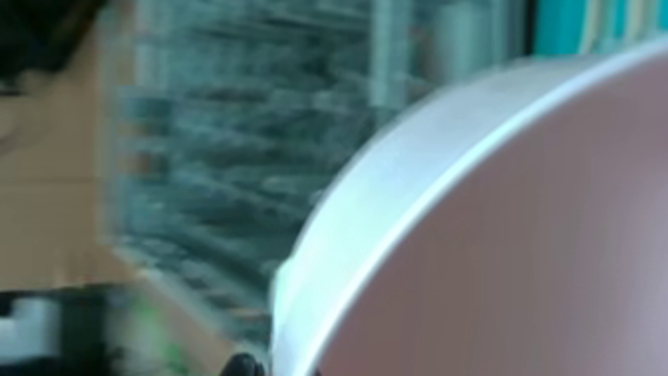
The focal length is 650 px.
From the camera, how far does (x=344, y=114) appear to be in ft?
1.49

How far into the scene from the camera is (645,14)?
29.4 centimetres

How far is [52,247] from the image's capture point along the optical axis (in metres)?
0.88

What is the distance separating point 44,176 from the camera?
0.84 meters

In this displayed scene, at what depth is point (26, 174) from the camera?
0.82 metres

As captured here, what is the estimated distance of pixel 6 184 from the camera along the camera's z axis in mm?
817

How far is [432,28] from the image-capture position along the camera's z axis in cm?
30.7

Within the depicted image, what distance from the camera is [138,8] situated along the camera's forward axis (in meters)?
0.70

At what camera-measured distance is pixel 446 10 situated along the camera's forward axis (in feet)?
1.01

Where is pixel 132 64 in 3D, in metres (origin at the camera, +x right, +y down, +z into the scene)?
(-0.231, -0.141, 0.714)
